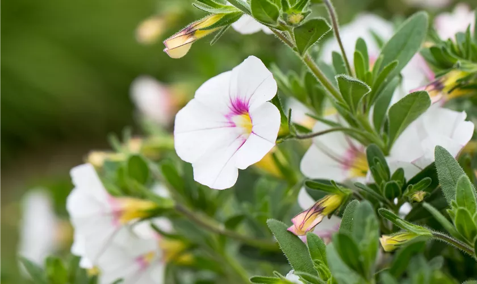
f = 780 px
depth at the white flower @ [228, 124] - 18.1 centimeters
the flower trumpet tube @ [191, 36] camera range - 17.8 centimeters
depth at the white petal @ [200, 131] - 18.1 centimeters
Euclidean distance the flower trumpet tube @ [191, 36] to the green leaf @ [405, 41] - 5.4 centimeters
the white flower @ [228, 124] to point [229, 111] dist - 0.3 centimeters
